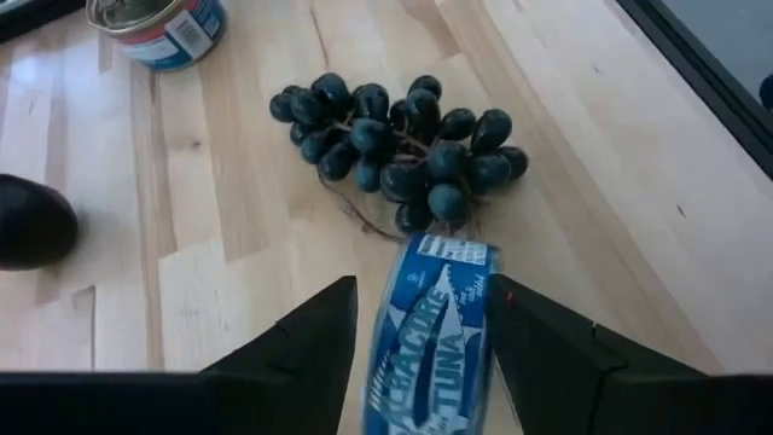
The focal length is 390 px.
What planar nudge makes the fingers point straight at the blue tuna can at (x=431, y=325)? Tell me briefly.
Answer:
Go 2 mm right and 9 mm down.
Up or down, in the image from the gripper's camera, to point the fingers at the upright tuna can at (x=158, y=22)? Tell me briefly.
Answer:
I'd say up.
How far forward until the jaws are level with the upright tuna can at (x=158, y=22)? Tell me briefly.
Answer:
Close to 197 mm.
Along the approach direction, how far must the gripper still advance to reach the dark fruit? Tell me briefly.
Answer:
About 113 mm along the axis.
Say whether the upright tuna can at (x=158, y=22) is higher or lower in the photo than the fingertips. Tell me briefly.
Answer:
The upright tuna can at (x=158, y=22) is higher in the photo.
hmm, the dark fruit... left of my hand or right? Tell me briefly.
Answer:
Left for the dark fruit.
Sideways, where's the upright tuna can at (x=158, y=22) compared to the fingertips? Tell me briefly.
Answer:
About 168 mm left.
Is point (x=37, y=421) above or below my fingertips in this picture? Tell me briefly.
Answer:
In the picture, point (x=37, y=421) is below the fingertips.
